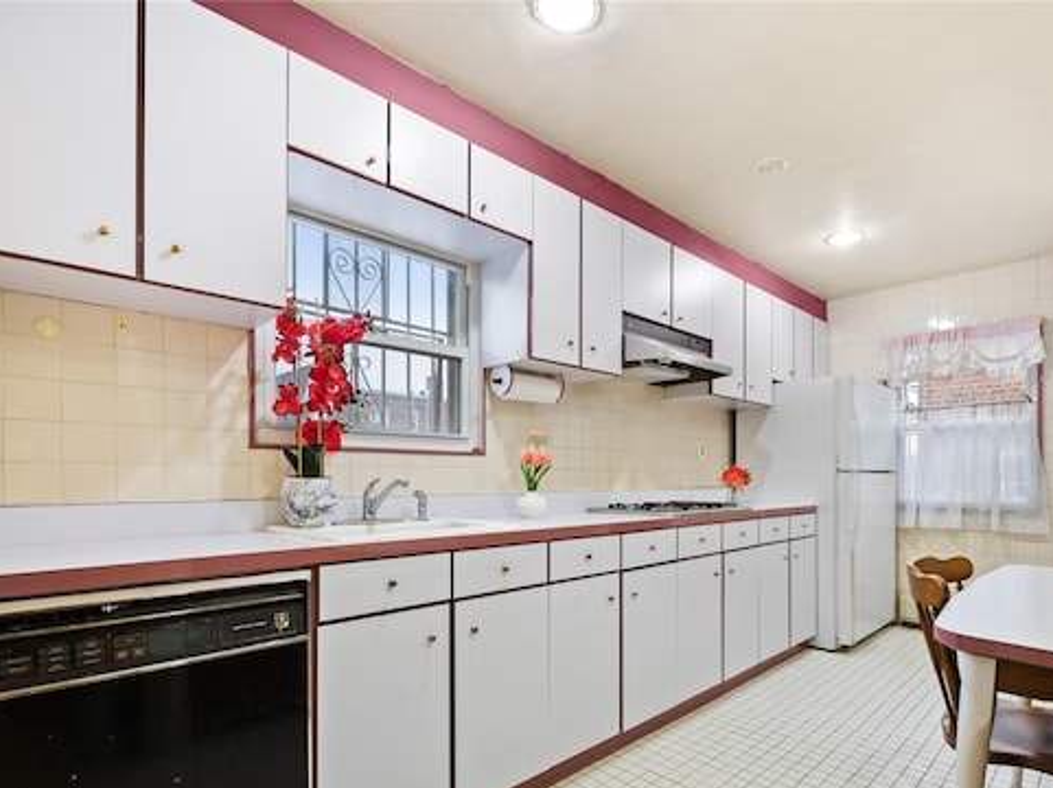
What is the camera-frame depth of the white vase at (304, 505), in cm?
191.3
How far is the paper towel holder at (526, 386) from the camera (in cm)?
266.8
